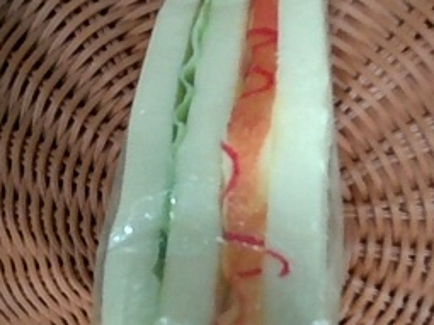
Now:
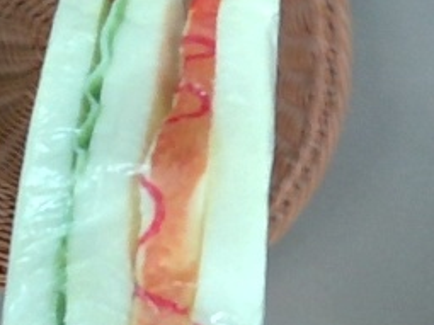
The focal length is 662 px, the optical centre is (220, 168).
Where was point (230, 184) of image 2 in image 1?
moved
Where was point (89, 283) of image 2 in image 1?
moved
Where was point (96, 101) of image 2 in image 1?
moved
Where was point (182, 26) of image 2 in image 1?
moved
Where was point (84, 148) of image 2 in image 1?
moved
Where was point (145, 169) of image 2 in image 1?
moved
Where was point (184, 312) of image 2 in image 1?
moved
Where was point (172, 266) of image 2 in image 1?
moved
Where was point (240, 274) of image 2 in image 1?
moved
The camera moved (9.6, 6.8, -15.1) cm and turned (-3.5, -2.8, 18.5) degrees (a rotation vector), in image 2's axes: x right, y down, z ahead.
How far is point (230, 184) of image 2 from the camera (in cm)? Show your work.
In image 1: it moved, so can't triangulate
Depth by eye: about 12.5 cm
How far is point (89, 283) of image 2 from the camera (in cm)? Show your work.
In image 1: it moved, so can't triangulate
Depth by eye: about 11.3 cm
